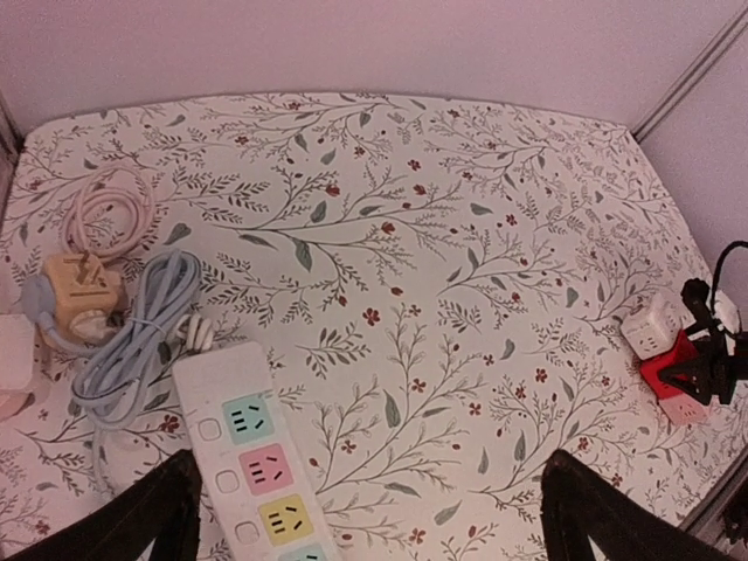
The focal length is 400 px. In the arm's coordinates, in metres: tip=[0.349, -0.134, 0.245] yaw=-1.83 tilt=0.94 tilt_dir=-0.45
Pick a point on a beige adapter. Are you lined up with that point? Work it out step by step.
Beige adapter: pixel (80, 292)
Spot straight below the gripper: (300, 470)
Error right in the picture ≈ -0.187 m
Error up in the picture ≈ 0.108 m
Picture right, in the arm's axes = (cos(yaw), sin(yaw)) = (cos(-1.83), sin(-1.83)) = (-0.256, -0.967)
Picture up, in the arm's axes = (-sin(yaw), cos(yaw)) = (0.967, -0.256)
Move = error right × picture right + error up × picture up = -0.187 × (-0.256, -0.967) + 0.108 × (0.967, -0.256) = (0.152, 0.153) m
New position = tip + move = (0.349, -0.134) + (0.152, 0.153) = (0.501, 0.019) m
Length of the move = √(0.152² + 0.153²) = 0.216 m
Lined up (within 0.02 m)? 0.216 ≥ 0.02, so no
